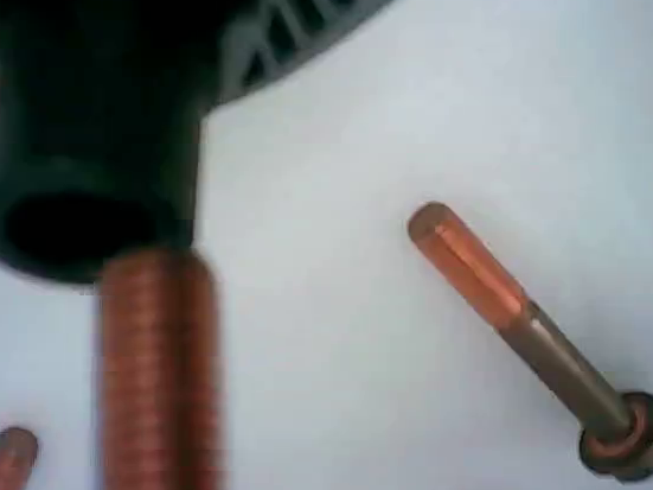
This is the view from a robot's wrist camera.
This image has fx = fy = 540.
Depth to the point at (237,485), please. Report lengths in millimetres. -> Around 191 mm.
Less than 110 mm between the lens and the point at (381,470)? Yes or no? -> No.
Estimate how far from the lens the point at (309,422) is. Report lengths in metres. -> Around 0.202 m.
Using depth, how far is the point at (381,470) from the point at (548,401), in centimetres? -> Around 7.0 cm.
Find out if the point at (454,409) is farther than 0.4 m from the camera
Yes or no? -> No.
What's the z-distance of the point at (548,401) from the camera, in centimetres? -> Around 21.1 cm.
